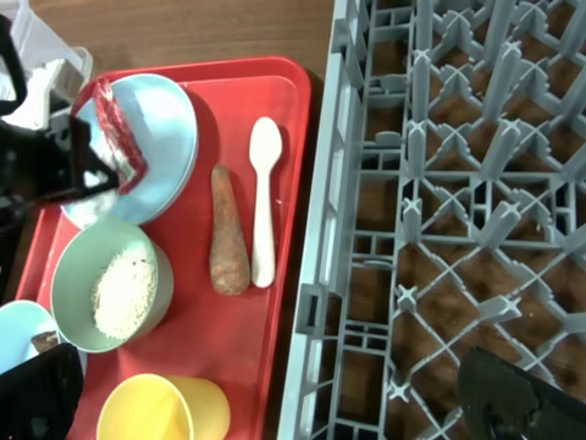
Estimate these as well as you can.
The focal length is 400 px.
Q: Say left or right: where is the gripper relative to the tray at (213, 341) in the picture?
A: Right
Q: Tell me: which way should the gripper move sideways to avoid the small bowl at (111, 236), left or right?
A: Right
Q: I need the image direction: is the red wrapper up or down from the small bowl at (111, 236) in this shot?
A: Up
